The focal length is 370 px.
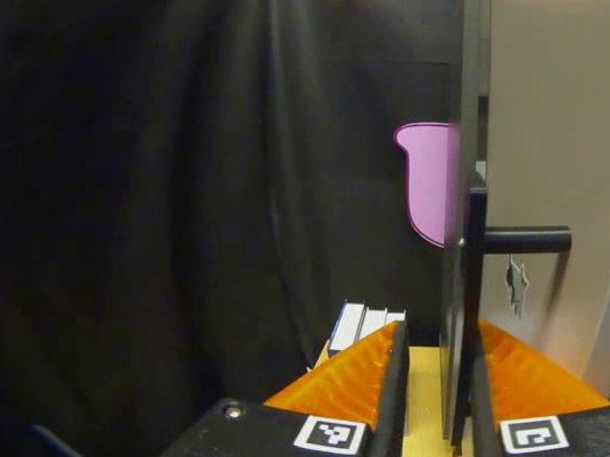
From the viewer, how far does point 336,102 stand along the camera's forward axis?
56.2 cm

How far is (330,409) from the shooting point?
0.296 feet

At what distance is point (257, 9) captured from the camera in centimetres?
51.8

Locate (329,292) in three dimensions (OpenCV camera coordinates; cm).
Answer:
(4.0, 13.5, 67.2)

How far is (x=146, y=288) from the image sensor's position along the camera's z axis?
0.40 metres

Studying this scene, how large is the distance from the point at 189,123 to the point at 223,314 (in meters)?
0.31

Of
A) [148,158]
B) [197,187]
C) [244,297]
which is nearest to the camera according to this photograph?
[148,158]

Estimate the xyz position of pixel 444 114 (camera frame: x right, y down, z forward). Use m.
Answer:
(0.216, -0.206, 0.517)

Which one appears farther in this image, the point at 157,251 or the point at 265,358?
the point at 265,358

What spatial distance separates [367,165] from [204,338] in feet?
1.32

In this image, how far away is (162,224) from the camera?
0.42 m

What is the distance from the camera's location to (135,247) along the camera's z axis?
385mm

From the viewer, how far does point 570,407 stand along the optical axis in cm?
6.8

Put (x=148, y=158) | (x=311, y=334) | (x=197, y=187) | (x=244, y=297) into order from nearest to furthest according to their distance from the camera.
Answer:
1. (x=148, y=158)
2. (x=197, y=187)
3. (x=244, y=297)
4. (x=311, y=334)

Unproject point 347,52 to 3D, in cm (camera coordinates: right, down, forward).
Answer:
(5.3, -32.3, 53.1)

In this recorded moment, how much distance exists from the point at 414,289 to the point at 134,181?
1.611ft

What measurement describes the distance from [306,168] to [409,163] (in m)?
0.17

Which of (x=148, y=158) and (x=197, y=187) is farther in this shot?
(x=197, y=187)

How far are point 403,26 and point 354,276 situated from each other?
1.634ft

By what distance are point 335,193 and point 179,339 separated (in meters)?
0.36

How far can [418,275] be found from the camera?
2.021ft

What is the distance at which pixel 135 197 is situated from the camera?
0.38m

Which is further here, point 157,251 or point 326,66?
point 326,66
